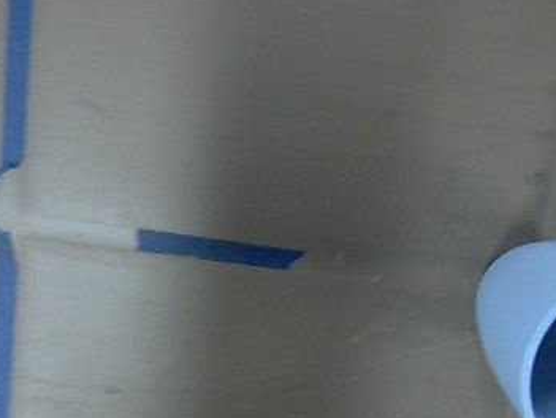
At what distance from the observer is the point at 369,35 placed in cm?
31.7

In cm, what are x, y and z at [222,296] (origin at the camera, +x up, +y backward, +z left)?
(-4.0, -33.6, 2.5)

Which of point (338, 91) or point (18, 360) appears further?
point (18, 360)

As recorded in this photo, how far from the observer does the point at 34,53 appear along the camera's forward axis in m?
0.322

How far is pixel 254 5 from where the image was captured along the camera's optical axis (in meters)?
0.317

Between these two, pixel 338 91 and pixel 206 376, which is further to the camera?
pixel 206 376

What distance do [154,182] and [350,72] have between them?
0.099 m

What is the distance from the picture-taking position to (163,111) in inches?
12.77

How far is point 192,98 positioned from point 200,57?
18 millimetres

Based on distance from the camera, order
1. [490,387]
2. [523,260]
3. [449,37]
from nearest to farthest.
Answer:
[523,260]
[449,37]
[490,387]

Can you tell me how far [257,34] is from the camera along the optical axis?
0.319 m

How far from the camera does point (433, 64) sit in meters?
0.319

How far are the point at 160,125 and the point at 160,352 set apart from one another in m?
0.104

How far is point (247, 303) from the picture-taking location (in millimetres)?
336

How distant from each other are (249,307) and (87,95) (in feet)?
0.384

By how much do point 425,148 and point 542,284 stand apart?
97 mm

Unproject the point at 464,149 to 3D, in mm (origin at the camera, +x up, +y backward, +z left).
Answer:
(27, -324, -83)

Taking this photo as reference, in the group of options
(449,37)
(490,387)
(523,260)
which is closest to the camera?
(523,260)

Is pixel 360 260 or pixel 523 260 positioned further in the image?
pixel 360 260

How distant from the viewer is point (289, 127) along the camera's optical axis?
1.063 feet

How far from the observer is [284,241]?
332mm

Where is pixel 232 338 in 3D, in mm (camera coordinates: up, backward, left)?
(-60, -339, 21)

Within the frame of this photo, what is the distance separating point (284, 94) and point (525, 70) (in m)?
0.106
